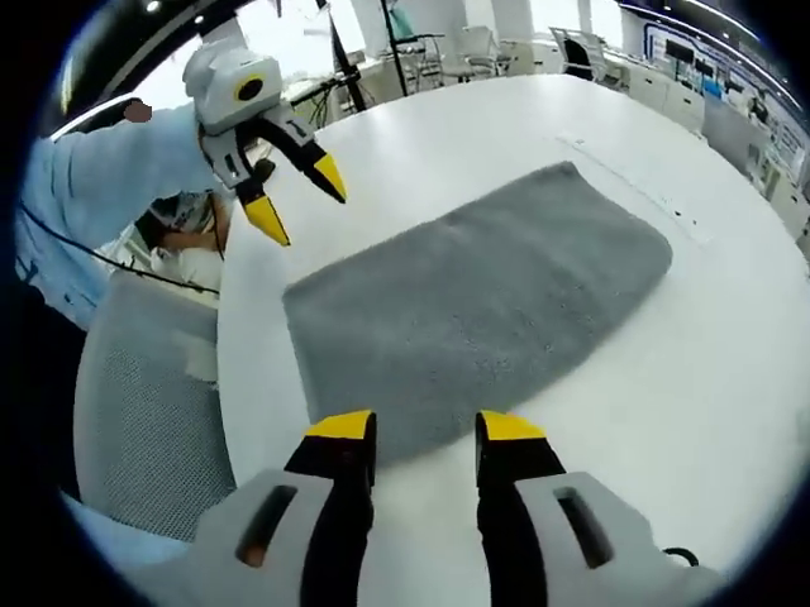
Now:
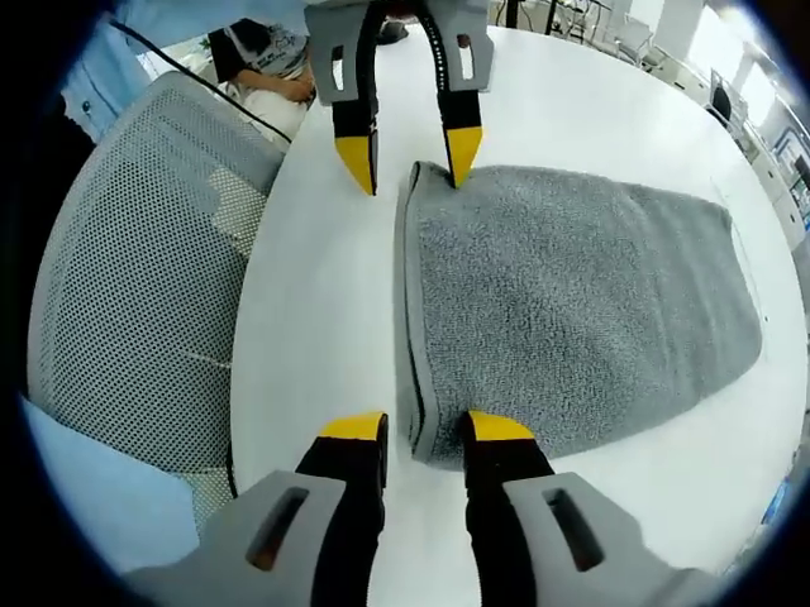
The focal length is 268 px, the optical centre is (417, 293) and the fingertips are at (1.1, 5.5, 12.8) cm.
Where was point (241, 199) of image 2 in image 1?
[199, 350]
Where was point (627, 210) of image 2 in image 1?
[447, 239]
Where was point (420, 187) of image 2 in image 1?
[293, 301]
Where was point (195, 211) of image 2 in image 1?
[172, 367]
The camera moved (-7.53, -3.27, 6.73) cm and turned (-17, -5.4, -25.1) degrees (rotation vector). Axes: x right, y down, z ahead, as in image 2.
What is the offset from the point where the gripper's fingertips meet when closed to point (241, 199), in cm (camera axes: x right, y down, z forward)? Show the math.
Same point in image 1: (199, 350)
Lens distortion: too large to triangulate
Depth by eye ≈ 18.8 cm
Right of the camera ≈ -15.6 cm
Down from the camera ≈ -8.4 cm
From the fingertips = (right, down, depth) - fingertips = (-15.6, -8.4, 18.8) - (1.1, 5.5, 12.8) = (-16.7, -13.9, 6.0) cm
Would closing now pinch that exact spot? no
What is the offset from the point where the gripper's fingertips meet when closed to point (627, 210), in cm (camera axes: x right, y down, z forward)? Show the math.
Same point in image 1: (447, 239)
Lens distortion: too large to triangulate
Depth by eye ≈ 14.2 cm
Right of the camera ≈ 15.1 cm
Down from the camera ≈ -6.0 cm
From the fingertips = (right, down, depth) - fingertips = (15.1, -6.0, 14.2) - (1.1, 5.5, 12.8) = (14.0, -11.5, 1.4) cm
Would closing now pinch that exact spot? no
